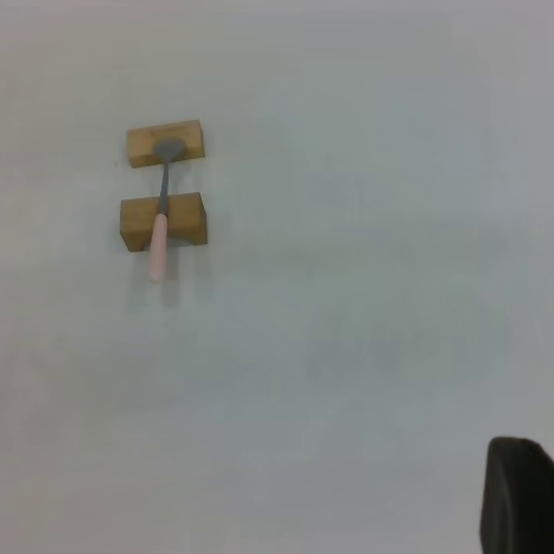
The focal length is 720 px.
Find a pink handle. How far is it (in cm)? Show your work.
Location: (157, 252)
Opposite edges: (156, 281), (159, 214)
Apparent span = √((159 - 156)² + (281 - 214)²) = 67 px
Actual span ≈ 4.7 cm
Depth = focal length · actual span / apparent span = 720 · 4.7 / 67 = 50.5 cm
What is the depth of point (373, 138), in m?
0.558
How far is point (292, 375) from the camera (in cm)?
46.5
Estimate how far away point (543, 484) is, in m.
0.104
